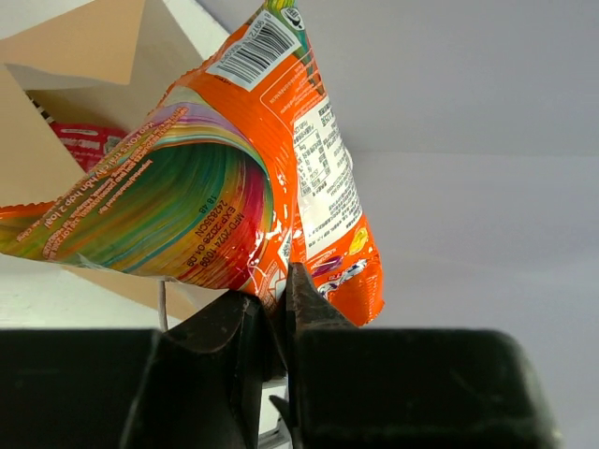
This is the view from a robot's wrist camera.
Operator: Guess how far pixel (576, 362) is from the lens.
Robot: 634 mm
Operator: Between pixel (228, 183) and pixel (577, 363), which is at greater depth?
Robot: pixel (577, 363)
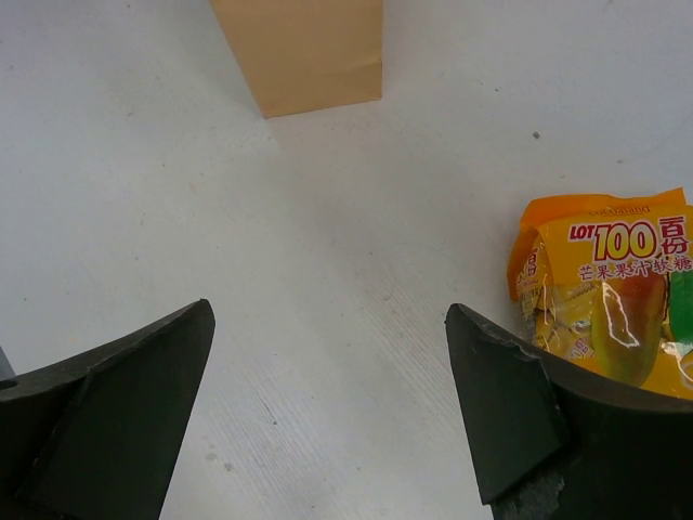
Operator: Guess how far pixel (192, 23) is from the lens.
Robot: 422 mm
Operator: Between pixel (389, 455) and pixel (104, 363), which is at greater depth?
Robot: pixel (389, 455)
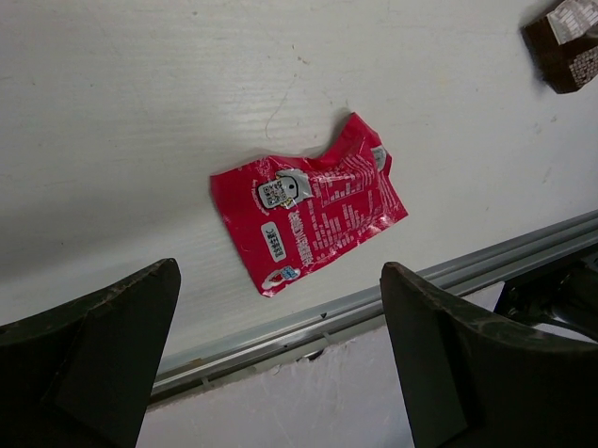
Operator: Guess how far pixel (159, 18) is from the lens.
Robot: 138 mm
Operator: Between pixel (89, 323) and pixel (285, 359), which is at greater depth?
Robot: pixel (285, 359)
